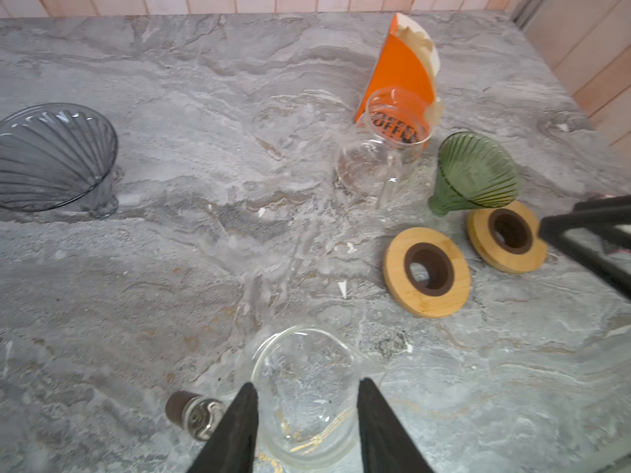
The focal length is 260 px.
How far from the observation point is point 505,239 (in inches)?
14.36

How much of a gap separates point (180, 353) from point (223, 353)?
0.04 m

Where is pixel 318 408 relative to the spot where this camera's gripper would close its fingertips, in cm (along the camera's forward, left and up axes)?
(16.4, -0.6, -10.5)

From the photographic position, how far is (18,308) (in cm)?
24.8

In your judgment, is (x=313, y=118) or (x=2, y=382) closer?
(x=2, y=382)

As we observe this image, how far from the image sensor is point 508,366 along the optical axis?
30.5 centimetres

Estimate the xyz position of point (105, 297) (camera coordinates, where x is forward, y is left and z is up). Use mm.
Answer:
(264, 216, -58)

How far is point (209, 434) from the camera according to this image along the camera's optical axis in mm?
154

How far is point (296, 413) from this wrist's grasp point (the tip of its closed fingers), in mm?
193

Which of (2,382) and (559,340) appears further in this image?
(559,340)

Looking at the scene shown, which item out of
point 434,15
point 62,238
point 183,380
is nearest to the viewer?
point 183,380

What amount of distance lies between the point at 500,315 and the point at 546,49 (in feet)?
2.03

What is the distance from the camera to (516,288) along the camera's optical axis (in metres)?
0.35

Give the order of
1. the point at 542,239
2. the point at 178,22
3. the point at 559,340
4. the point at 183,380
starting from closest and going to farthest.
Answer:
the point at 542,239 < the point at 183,380 < the point at 559,340 < the point at 178,22

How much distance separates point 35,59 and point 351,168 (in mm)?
467

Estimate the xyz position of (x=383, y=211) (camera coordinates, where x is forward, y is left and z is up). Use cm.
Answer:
(36.0, -9.1, 3.0)

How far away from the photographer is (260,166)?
0.35 meters

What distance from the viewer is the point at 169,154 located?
0.34 metres

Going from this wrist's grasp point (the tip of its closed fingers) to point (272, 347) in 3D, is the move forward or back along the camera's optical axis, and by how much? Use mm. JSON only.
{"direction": "forward", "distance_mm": 179}

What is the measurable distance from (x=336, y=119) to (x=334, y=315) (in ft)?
0.90

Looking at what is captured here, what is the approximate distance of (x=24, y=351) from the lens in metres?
0.23

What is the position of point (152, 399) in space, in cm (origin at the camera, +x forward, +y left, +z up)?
(23.7, 15.2, -14.1)

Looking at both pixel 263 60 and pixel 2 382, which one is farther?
pixel 263 60

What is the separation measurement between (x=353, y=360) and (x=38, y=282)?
1.091ft

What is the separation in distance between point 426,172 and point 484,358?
23.8 centimetres

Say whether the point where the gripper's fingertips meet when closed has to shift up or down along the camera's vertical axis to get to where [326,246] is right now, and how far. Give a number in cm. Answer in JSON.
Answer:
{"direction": "up", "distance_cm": 4.2}

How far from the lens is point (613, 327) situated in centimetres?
34.6
